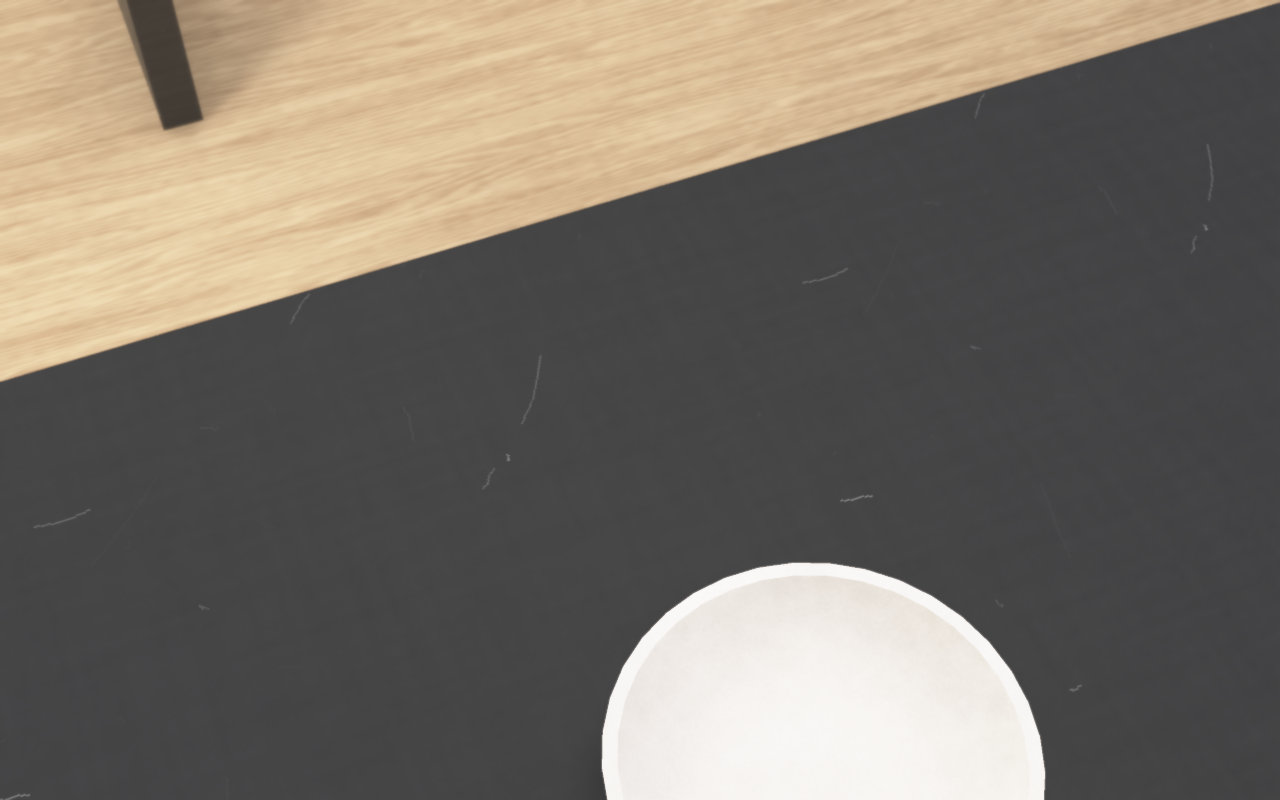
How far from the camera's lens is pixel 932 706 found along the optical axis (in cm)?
36.1

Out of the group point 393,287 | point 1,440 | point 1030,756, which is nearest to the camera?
point 1030,756

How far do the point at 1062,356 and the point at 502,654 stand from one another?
0.518 feet

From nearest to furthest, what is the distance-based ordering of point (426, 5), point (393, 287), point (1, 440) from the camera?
1. point (1, 440)
2. point (393, 287)
3. point (426, 5)

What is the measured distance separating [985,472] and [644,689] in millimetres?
105

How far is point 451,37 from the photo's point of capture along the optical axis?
1.537 metres

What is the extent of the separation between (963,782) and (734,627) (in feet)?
0.184

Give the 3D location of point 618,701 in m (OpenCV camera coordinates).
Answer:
(-0.004, 0.060, 0.345)

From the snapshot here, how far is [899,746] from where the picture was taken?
1.181 ft

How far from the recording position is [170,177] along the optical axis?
1.431 metres

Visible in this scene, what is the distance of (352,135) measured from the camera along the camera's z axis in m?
1.462

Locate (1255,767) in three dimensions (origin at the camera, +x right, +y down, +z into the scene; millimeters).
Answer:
(129, 77, 363)

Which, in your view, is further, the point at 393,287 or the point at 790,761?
the point at 393,287

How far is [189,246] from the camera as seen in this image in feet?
4.546

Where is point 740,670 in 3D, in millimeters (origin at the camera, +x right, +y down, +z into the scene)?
(21, 57, 366)

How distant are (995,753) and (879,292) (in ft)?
0.440

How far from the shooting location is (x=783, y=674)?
1.208 ft

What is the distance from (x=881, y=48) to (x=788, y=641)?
123.7 cm

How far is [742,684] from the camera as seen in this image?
1.202 feet

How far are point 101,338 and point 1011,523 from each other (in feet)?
3.473

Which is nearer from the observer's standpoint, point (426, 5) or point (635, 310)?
point (635, 310)

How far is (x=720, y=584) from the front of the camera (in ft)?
1.186

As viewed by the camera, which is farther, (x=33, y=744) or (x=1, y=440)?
(x=1, y=440)
